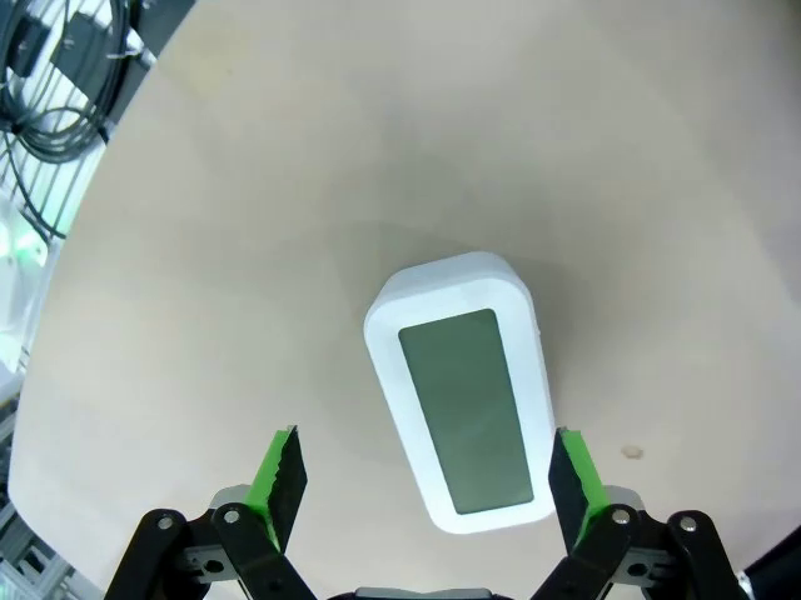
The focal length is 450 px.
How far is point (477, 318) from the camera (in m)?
0.179
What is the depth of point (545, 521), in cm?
27.3
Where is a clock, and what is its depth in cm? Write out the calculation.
Location: (463, 386)
Opposite edges: (392, 413), (545, 376)
Apparent span = √((545 - 392)² + (413 - 376)²) = 157 px
Actual span ≈ 6.9 cm
Distance = focal length · actual span / apparent span = 450 · 6.9 / 157 = 19.8 cm
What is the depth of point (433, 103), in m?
0.193
